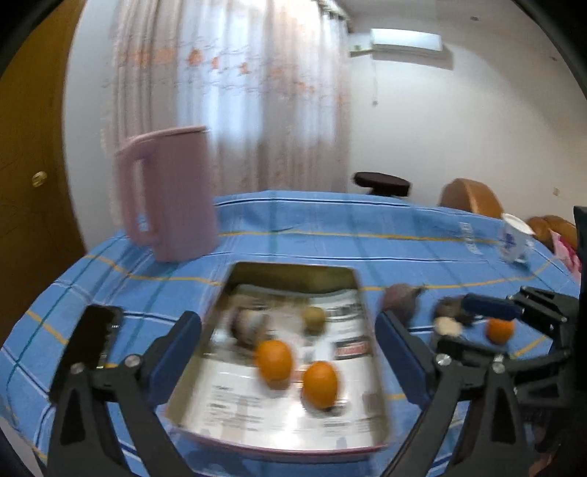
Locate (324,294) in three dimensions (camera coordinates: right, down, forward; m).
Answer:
(0.047, 0.055, 0.276)

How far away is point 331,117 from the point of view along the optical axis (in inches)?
73.48

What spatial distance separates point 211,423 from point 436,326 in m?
0.233

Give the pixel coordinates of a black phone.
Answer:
(90, 339)

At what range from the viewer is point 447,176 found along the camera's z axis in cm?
194.9

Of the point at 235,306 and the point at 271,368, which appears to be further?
the point at 235,306

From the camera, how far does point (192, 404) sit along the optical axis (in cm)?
14.4

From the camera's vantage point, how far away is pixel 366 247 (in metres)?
0.390

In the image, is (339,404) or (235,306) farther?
(235,306)

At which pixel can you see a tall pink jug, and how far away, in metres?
(171, 195), 0.296 metres

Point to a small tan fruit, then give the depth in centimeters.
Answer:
(314, 317), 21.6 centimeters

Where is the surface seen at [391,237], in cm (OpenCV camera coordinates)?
(21.1, -2.8, 41.9)

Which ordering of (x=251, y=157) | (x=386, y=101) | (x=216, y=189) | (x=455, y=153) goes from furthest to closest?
(x=386, y=101)
(x=455, y=153)
(x=251, y=157)
(x=216, y=189)

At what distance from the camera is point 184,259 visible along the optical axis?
0.343 m

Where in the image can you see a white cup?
[514,239]

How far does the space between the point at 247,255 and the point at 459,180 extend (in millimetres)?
1737

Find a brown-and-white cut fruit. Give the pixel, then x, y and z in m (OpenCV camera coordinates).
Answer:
[247,325], at (-0.037, 0.069, 0.198)

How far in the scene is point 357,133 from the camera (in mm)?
2260

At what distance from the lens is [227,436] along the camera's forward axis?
0.403ft

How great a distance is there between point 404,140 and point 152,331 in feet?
8.905

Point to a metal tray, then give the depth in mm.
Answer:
(294,273), 265 mm

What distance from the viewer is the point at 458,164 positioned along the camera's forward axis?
1822 mm

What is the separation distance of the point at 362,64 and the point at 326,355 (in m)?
2.900
